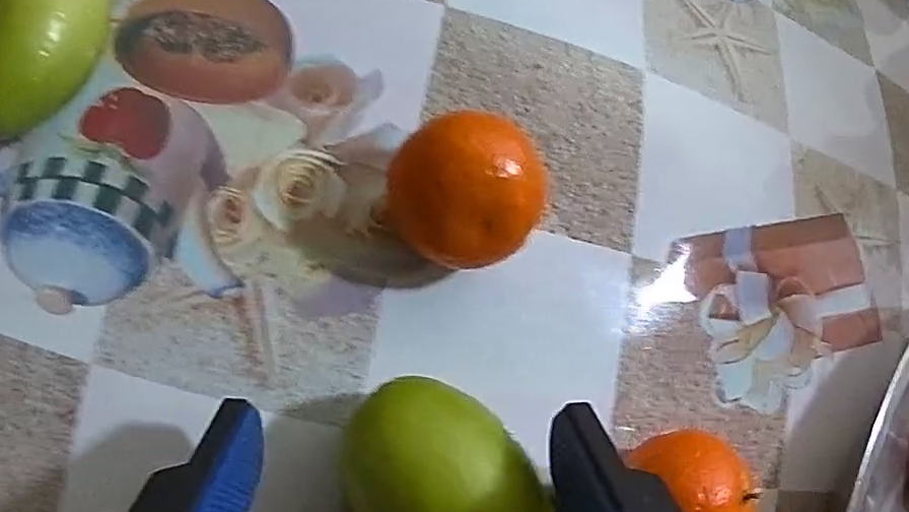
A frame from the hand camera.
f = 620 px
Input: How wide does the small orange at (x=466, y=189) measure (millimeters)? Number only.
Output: 36
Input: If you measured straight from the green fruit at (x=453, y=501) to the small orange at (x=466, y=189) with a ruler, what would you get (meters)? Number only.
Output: 0.063
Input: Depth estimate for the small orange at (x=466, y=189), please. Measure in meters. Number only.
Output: 0.131
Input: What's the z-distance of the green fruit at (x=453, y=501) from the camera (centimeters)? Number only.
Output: 10.8
